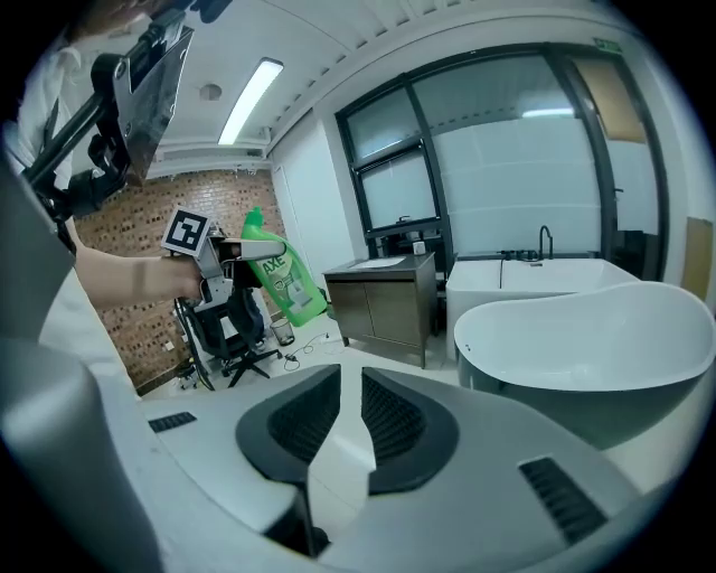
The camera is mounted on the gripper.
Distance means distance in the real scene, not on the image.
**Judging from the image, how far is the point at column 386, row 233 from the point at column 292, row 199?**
approximately 1.46 metres

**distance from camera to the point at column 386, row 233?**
approximately 1.83 metres

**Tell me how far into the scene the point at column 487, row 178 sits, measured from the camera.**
approximately 1.11 metres

